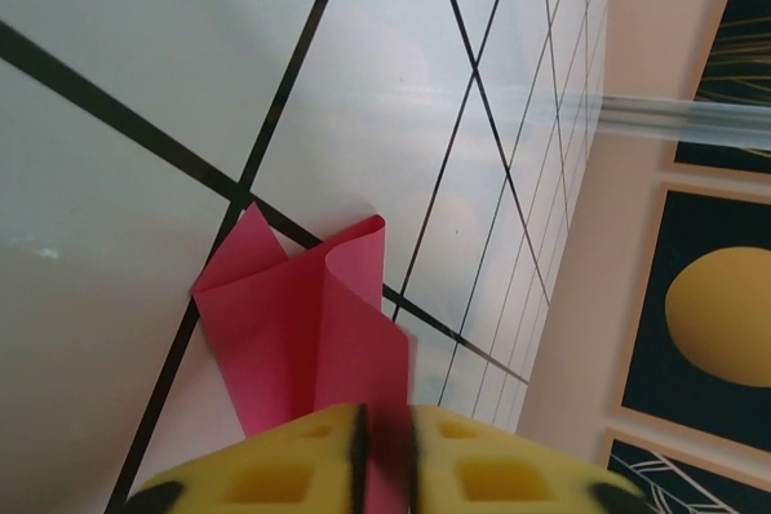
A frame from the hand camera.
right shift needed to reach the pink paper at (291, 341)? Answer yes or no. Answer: No
